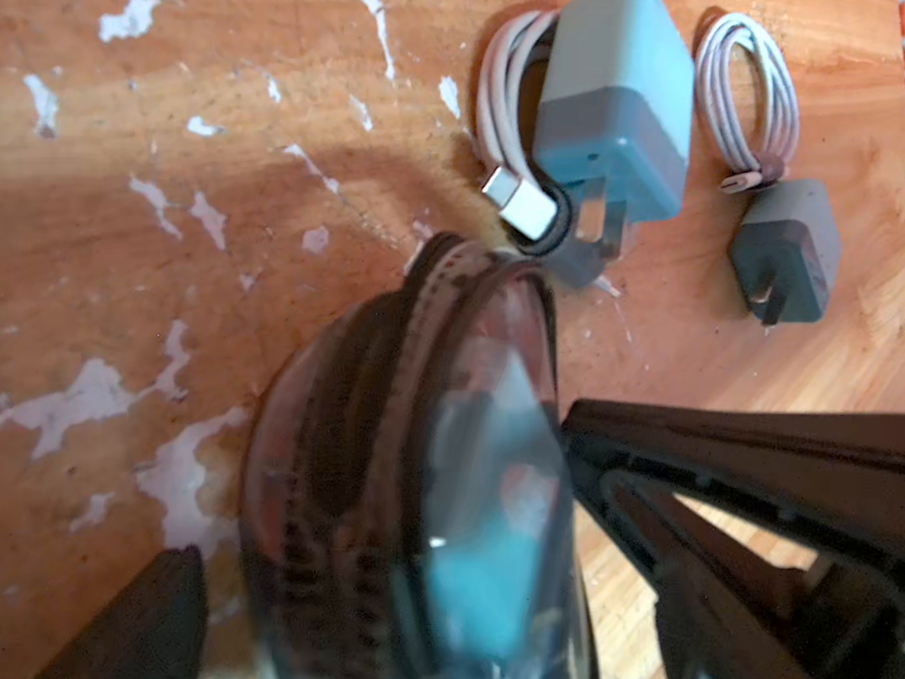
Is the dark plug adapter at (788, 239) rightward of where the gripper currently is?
yes

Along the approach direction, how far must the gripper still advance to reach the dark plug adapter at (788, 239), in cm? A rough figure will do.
That'd be 14 centimeters.

